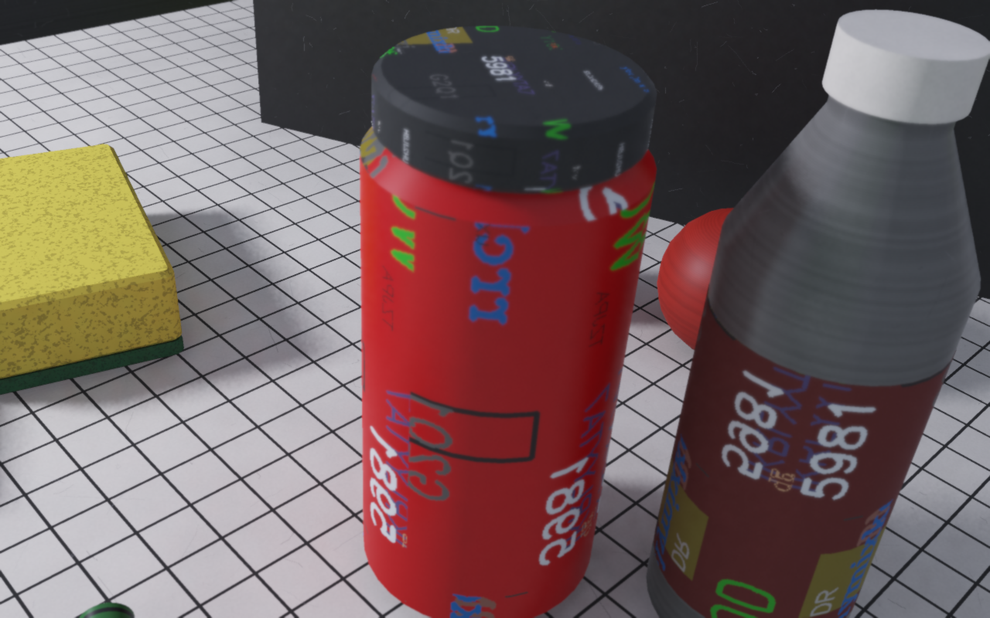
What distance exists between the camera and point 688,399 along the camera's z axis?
25.9 centimetres

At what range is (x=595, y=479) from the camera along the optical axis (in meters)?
0.27

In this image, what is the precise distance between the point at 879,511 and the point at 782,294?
0.226 ft

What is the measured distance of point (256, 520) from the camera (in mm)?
311

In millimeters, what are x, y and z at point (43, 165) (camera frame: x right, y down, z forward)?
(-184, -59, 415)

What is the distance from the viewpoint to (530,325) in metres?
0.22

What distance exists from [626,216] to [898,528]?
0.17m

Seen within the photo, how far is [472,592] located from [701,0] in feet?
0.91

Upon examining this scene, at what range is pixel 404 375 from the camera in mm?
237

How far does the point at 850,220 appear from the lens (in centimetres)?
20.9

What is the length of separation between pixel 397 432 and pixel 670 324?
166 mm

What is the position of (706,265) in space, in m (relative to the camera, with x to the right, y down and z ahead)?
(0.076, -0.016, 0.365)

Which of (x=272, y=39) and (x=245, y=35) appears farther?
(x=245, y=35)

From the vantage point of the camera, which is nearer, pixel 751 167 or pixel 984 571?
pixel 984 571

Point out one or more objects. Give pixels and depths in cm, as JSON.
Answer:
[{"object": "jar", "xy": [496, 309], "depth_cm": 21.8}]

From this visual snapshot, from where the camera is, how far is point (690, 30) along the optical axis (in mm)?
437

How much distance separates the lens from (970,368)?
0.40 metres

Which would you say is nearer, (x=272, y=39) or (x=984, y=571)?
(x=984, y=571)
